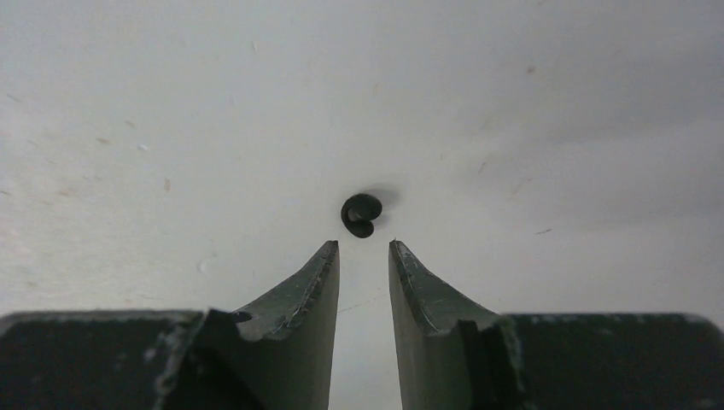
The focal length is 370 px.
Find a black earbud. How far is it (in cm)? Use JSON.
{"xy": [363, 205], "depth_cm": 21.7}
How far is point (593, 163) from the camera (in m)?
0.228
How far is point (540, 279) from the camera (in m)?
0.258
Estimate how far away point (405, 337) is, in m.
0.095
